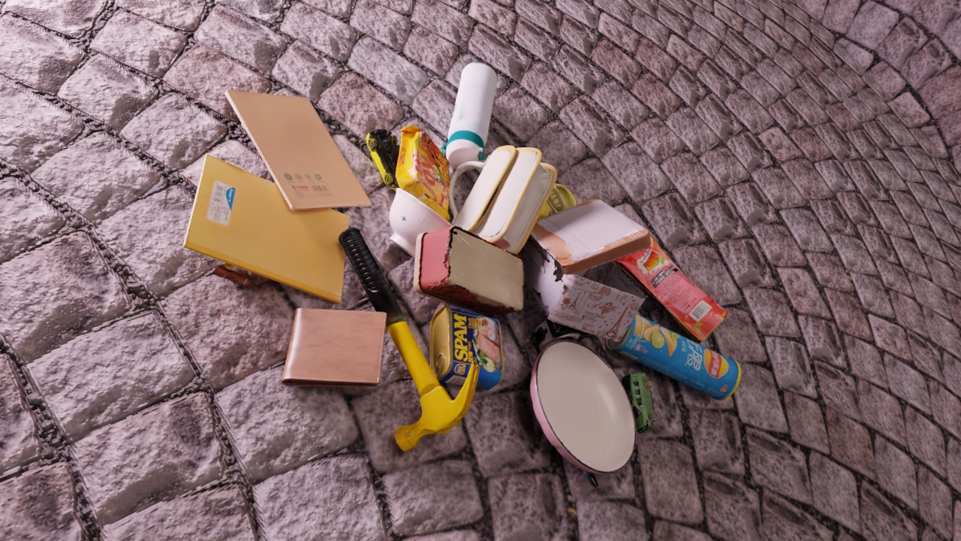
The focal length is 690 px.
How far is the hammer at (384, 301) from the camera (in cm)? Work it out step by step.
Edges: (349, 228), (411, 449)
True size across the line of sight: about 29.2 cm
Size in the image = sqrt((411 - 349)^2 + (449 - 228)^2) = 230 px
Distance from the camera = focal length * true size / size in the image = 690 * 29.2 / 230 = 87.6 cm
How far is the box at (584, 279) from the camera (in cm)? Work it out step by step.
Edges: (598, 199), (598, 337)
True size across the line of sight: about 19.8 cm
Size in the image = 337 - 199 = 138 px
Distance from the camera = focal length * true size / size in the image = 690 * 19.8 / 138 = 99.0 cm
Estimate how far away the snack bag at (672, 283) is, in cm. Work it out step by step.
Edges: (636, 252), (715, 329)
True size across the line of sight: about 18.9 cm
Size in the image = sqrt((715 - 636)^2 + (329 - 252)^2) = 110 px
Distance from the camera = focal length * true size / size in the image = 690 * 18.9 / 110 = 118.6 cm
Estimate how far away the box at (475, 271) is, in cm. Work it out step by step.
Edges: (414, 253), (523, 288)
True size across the line of sight: about 15.5 cm
Size in the image = sqrt((523 - 414)^2 + (288 - 253)^2) = 114 px
Distance from the camera = focal length * true size / size in the image = 690 * 15.5 / 114 = 93.8 cm
